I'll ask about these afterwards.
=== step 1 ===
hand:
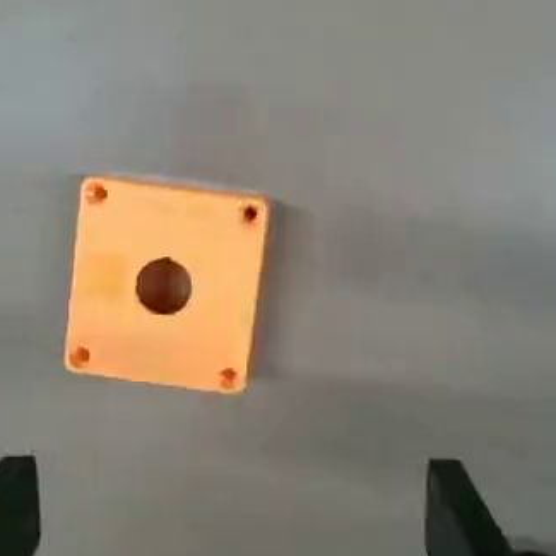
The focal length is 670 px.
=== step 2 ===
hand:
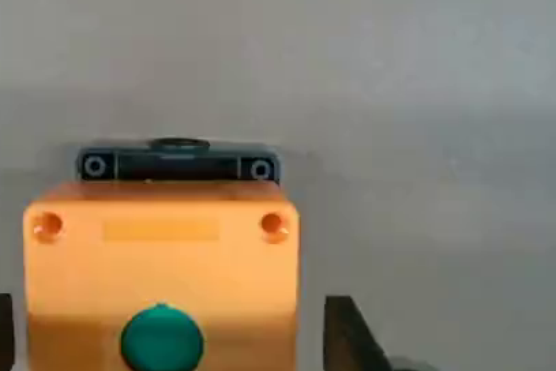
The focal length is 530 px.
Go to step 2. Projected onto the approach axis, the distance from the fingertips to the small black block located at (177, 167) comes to 2.9 cm.
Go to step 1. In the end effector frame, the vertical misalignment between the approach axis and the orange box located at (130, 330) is 0.9 cm up.
